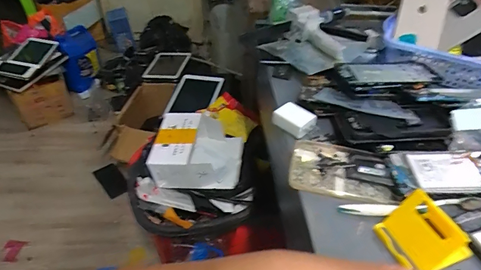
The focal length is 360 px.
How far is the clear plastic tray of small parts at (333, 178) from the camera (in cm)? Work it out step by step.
Edge pixels: (288, 175), (401, 197)
Real size ≈ 15.3 cm
Size in pixels = sqrt((401 - 288)^2 + (197 - 175)^2) = 115 px
Depth = focal length * real size / size in pixels = 360 * 15.3 / 115 = 47.9 cm
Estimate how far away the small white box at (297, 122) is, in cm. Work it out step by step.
Edge pixels: (277, 108), (311, 130)
Real size ≈ 6.0 cm
Size in pixels = sqrt((311 - 277)^2 + (130 - 108)^2) = 40 px
Depth = focal length * real size / size in pixels = 360 * 6.0 / 40 = 54.0 cm
